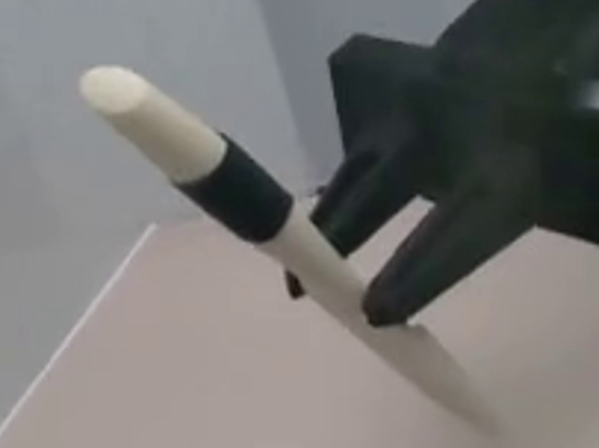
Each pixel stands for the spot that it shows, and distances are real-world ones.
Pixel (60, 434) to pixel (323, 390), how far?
23cm
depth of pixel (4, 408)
85cm
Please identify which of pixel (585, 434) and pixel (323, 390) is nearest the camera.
pixel (585, 434)
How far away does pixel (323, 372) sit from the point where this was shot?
78cm
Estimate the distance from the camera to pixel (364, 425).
70cm
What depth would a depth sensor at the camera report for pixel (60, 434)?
80cm
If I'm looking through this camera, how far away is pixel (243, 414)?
75cm
